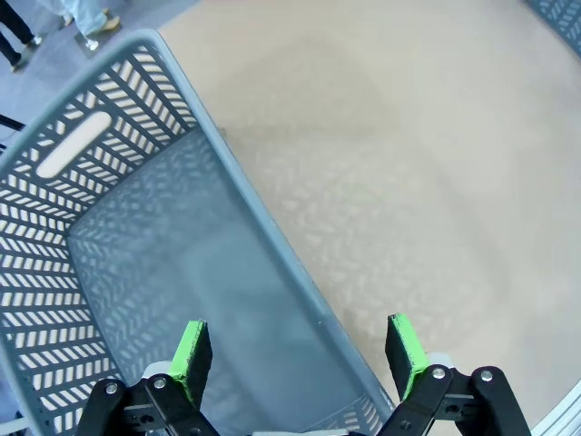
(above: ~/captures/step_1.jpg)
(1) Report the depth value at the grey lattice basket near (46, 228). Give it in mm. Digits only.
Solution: 267
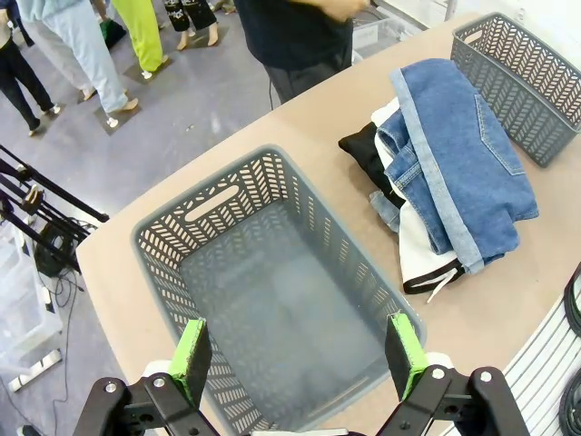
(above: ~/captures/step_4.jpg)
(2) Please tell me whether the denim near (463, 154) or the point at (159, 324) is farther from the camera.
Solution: point at (159, 324)
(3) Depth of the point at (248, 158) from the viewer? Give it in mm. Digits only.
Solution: 408
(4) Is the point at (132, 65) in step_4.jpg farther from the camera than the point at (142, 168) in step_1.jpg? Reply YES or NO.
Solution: YES
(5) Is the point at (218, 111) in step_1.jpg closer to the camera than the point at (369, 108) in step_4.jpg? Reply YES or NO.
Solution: YES
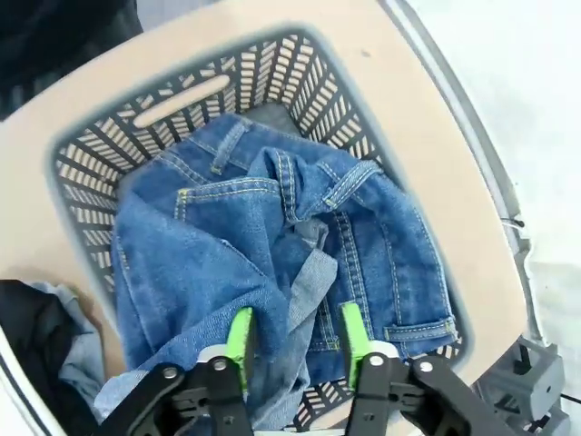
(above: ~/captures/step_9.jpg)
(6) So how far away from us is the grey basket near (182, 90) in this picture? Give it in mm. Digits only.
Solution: 223
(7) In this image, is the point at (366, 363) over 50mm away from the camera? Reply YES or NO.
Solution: YES
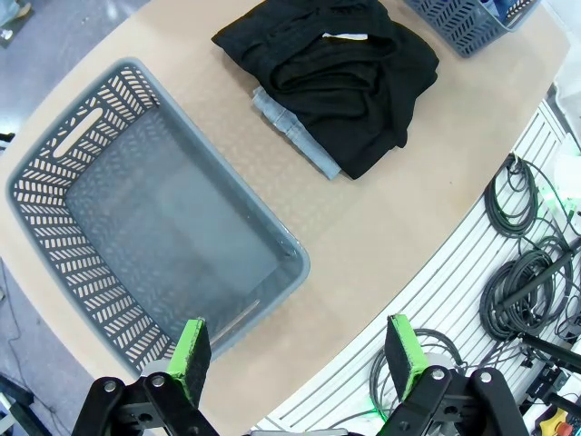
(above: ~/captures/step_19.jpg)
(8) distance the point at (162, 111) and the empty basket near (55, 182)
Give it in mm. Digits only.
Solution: 178
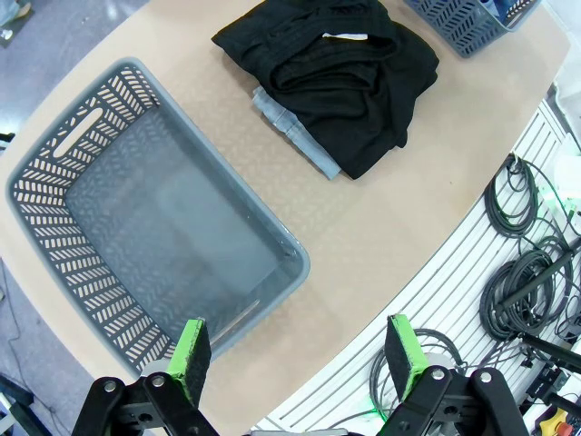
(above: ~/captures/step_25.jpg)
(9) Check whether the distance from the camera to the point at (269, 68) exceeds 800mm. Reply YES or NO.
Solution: NO
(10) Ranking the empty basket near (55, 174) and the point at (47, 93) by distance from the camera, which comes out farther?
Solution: point at (47, 93)
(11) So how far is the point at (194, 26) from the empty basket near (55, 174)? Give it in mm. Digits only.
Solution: 292
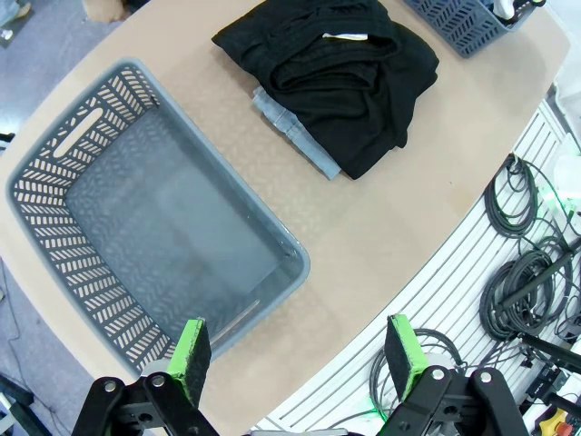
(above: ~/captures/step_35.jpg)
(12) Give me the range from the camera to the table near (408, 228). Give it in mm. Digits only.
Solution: 443
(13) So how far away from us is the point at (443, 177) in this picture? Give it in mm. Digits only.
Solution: 450
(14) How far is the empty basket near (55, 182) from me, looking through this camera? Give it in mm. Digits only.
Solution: 359
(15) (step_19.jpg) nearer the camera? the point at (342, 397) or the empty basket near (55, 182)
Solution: empty basket near (55, 182)
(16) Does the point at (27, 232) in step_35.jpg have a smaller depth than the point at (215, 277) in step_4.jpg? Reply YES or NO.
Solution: YES
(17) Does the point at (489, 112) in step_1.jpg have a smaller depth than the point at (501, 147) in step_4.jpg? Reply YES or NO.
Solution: YES
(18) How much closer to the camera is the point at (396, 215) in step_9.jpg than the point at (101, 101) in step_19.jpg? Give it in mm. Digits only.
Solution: 100
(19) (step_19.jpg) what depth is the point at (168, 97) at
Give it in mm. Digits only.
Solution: 295
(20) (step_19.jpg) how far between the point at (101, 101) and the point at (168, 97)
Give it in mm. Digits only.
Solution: 100
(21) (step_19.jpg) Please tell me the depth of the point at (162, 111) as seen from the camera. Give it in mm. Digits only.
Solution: 413
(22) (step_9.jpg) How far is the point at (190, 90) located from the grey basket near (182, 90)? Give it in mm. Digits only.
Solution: 16
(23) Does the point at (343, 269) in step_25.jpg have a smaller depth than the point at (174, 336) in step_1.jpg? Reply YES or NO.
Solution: NO
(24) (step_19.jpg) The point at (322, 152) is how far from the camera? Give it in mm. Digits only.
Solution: 414
